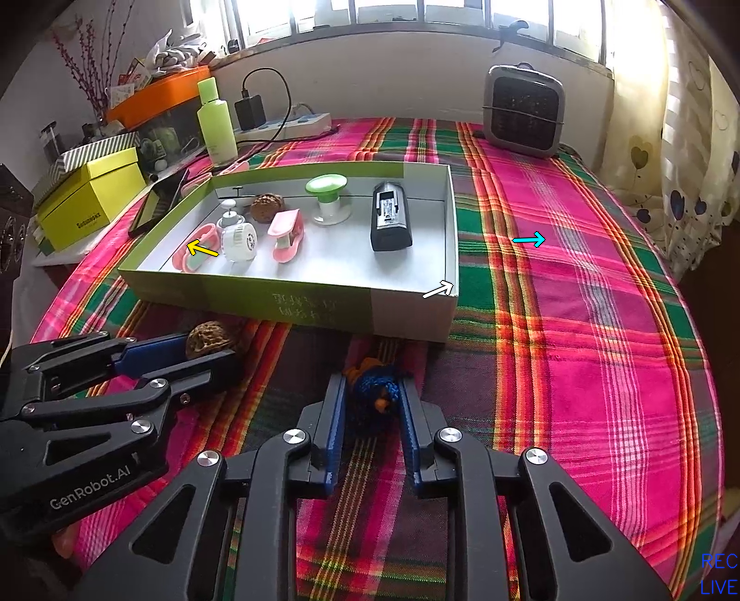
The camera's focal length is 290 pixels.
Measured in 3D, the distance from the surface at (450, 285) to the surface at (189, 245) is 20.0 cm.
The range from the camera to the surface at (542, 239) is 19.1 cm.
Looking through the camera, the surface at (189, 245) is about 19.6 cm away.
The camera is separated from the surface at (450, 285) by 13.6 cm.
